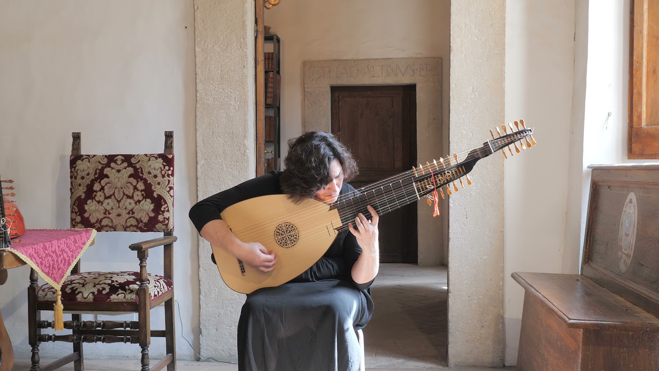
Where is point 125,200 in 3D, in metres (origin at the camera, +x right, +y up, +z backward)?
(-1.01, -0.07, -2.48)

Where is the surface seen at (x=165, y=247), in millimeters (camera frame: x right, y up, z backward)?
(-818, -309, -2496)

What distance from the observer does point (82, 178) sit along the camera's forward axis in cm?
251

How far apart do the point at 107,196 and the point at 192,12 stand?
1092mm

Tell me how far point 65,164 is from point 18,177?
29 cm

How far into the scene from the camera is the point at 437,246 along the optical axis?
18.7 feet

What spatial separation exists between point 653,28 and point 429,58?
3.30 meters

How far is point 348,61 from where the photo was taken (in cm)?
551

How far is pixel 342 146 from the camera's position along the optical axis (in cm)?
175

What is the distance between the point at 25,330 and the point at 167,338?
1.02 m

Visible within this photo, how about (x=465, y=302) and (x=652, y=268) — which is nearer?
(x=652, y=268)

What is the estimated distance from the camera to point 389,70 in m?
5.50

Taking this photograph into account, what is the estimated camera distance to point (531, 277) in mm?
2137

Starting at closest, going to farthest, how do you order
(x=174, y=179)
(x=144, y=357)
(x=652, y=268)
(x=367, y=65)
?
1. (x=652, y=268)
2. (x=144, y=357)
3. (x=174, y=179)
4. (x=367, y=65)

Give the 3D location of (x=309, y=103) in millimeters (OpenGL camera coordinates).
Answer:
(-219, 903, -5555)

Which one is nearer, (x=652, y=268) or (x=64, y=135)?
(x=652, y=268)

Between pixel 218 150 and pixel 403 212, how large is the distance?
3.47 meters

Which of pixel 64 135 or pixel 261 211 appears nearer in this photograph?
pixel 261 211

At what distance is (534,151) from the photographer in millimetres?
2578

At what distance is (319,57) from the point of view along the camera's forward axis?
5559mm

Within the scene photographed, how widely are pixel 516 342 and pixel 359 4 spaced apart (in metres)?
4.07

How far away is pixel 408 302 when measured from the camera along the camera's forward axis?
159 inches

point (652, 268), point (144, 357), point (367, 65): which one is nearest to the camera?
point (652, 268)
